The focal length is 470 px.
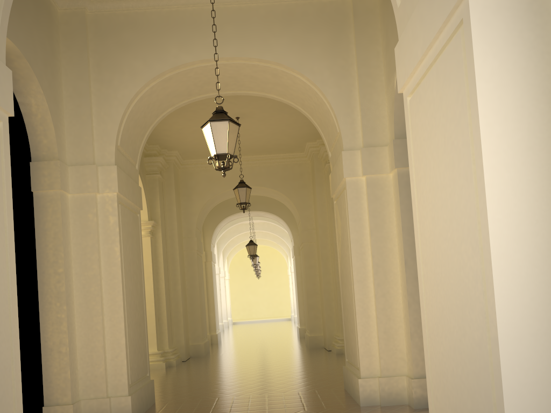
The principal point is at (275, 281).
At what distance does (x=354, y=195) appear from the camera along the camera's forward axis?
293 inches

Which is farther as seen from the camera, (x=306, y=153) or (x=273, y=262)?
(x=273, y=262)

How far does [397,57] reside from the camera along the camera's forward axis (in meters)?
4.31

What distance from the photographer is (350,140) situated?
7.47 m

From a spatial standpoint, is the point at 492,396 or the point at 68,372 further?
the point at 68,372

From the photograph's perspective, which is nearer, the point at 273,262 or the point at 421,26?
the point at 421,26

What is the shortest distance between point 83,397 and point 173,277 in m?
7.91

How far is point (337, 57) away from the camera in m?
7.51

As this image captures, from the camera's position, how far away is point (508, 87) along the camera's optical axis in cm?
293

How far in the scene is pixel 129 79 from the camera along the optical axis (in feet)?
24.4

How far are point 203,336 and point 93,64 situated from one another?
10.1 metres

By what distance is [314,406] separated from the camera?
7458mm

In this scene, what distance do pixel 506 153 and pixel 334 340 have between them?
1221cm

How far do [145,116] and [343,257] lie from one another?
13.9 feet

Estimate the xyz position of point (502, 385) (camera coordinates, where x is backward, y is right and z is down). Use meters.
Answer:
(-2.86, 1.38, 0.63)

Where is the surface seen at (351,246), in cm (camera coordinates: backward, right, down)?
(-740, 119, -55)

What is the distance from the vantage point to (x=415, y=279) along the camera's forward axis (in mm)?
6998

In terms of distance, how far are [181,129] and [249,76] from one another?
211 inches

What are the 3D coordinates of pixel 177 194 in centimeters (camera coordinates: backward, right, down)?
(-1532, -319, -282)

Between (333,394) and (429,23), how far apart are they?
6142 mm

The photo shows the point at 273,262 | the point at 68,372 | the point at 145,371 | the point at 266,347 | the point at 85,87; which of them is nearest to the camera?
the point at 68,372

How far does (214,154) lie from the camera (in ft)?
18.7

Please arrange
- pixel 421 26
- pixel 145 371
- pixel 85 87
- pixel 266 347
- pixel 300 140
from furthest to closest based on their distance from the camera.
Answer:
pixel 266 347 > pixel 300 140 > pixel 145 371 > pixel 85 87 > pixel 421 26
